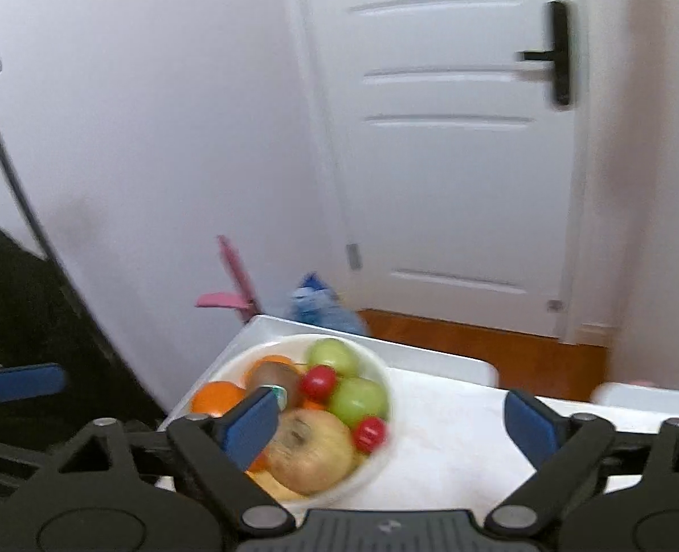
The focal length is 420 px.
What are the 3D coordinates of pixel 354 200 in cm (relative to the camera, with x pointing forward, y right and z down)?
(141.4, 4.6, -25.6)

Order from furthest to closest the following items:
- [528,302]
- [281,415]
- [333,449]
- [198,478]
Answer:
1. [528,302]
2. [281,415]
3. [333,449]
4. [198,478]

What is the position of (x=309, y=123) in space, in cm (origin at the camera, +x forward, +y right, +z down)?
(130.4, -10.6, -49.1)

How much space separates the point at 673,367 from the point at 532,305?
30.84 inches

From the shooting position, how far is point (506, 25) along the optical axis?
2.844 feet

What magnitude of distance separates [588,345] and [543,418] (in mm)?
1465

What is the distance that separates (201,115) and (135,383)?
2.078 feet

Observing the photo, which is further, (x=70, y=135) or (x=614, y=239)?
(x=614, y=239)

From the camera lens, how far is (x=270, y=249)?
1.244 m

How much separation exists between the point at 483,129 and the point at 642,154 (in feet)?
1.466

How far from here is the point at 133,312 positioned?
83.6cm

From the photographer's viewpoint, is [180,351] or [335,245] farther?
[335,245]

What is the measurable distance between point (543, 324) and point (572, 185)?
1.762ft

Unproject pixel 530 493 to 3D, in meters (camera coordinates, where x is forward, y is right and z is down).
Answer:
(0.058, 0.031, 0.036)

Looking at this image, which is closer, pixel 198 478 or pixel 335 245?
pixel 198 478

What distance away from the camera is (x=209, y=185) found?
39.12 inches

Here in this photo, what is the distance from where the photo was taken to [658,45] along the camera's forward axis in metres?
0.684

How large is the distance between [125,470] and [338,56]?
1266 mm

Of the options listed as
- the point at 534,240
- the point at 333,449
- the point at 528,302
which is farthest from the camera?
the point at 528,302

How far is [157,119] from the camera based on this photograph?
0.817 metres

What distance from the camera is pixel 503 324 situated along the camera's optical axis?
1432 mm

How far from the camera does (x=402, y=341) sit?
1.525 meters

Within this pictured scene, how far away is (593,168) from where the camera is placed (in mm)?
963
